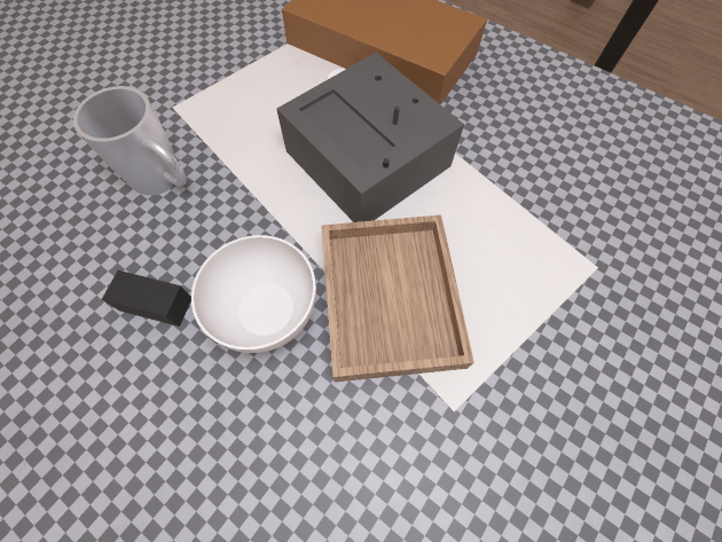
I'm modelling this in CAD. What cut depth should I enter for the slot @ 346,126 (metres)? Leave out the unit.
0.005

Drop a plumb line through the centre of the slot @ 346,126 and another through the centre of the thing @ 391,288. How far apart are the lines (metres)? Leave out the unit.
0.166

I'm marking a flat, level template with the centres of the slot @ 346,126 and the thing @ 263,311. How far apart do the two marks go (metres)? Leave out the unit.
0.189

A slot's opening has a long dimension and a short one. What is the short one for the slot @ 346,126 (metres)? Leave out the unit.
0.045

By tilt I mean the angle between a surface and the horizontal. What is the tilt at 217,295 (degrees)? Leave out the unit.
59

